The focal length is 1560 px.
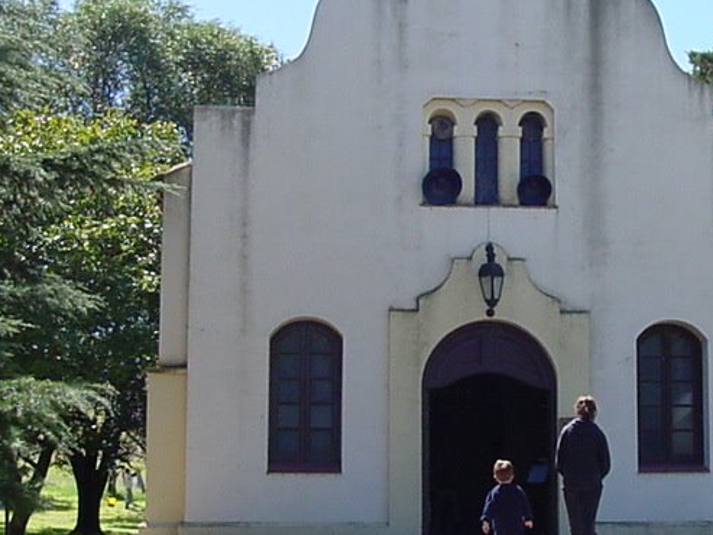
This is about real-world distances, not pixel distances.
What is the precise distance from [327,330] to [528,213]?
10.1 feet

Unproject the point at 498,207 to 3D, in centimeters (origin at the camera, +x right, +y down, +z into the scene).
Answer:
(187, -79, 2056)

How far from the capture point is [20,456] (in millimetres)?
12196

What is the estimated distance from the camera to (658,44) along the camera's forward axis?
824 inches

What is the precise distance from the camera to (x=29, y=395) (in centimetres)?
1119

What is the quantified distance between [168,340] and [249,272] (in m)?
1.37

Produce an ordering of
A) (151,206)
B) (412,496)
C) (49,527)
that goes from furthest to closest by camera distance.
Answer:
(49,527), (151,206), (412,496)

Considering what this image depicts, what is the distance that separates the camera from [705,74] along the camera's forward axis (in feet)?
115

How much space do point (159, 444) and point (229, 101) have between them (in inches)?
981

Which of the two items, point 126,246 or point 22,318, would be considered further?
point 126,246

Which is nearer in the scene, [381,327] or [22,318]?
[22,318]

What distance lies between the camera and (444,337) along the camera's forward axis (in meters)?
20.1

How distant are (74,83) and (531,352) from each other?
7.01 m

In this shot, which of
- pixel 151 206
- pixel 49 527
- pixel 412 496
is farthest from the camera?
pixel 49 527

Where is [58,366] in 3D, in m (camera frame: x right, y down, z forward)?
(-4.56, 1.52, 24.61)

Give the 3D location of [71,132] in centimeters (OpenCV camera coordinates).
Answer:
(-489, -234, 2750)

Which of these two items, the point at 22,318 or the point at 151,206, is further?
the point at 151,206

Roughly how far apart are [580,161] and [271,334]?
4698 mm

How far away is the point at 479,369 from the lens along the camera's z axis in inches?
793

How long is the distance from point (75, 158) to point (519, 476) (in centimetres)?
860

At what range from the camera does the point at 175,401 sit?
2040 centimetres

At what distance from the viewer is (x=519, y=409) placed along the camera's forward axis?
21.5 m

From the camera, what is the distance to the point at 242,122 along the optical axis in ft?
68.2
